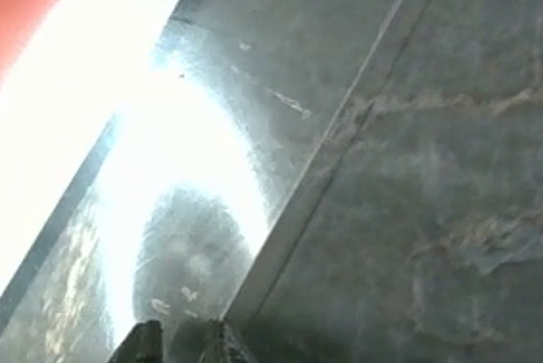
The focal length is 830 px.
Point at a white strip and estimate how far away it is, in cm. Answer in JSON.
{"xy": [81, 66], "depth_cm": 15.6}
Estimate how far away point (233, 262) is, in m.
0.15
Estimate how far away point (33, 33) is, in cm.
15.8
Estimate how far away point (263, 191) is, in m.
0.15
